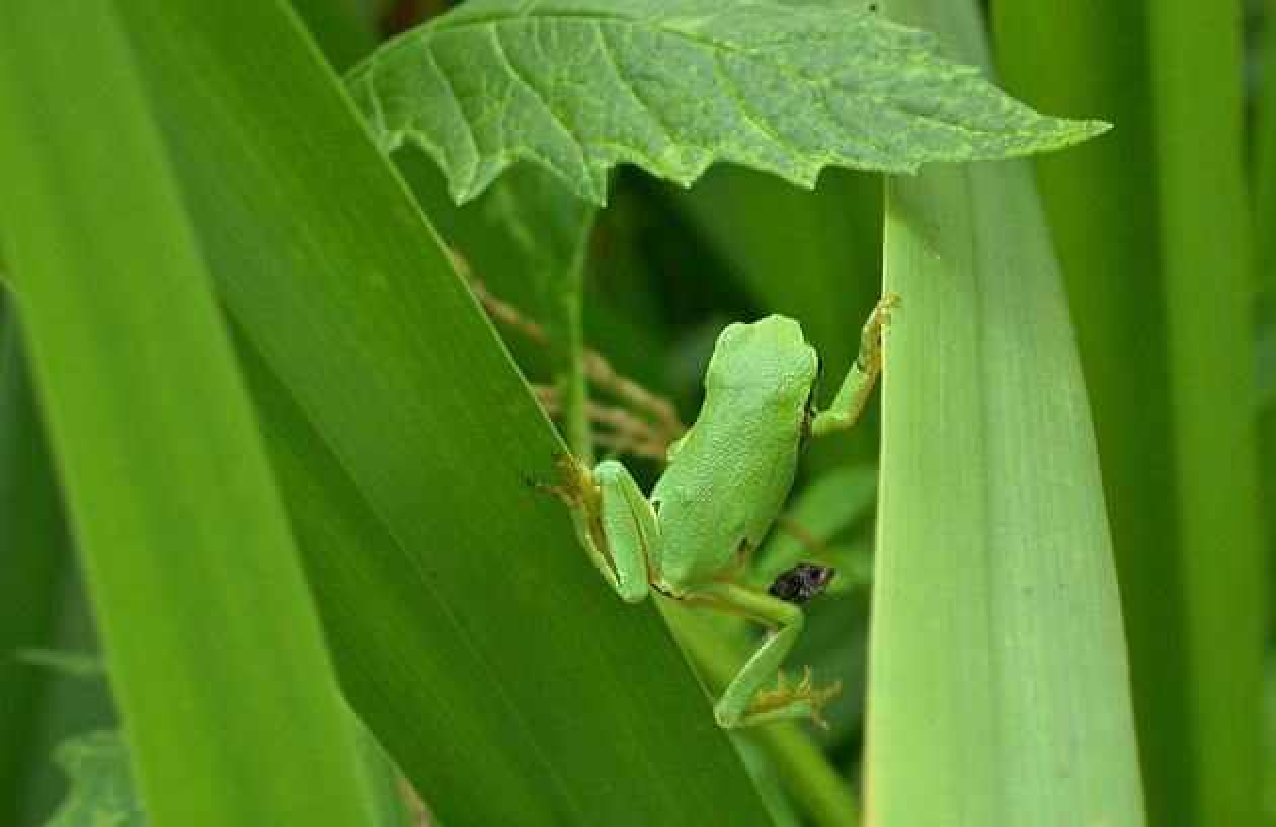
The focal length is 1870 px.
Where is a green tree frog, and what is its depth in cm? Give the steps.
Pixel: (728, 503)
Opposite edges: (720, 722), (772, 317)
Size in the image = √((772 - 720)² + (722 - 317)²) = 408 px
Actual size ≈ 5.6 cm
Depth = focal length · actual size / size in the image = 1870 · 5.6 / 408 = 25.7 cm
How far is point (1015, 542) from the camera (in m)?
0.190
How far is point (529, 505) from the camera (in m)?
0.211
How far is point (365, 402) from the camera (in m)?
0.203
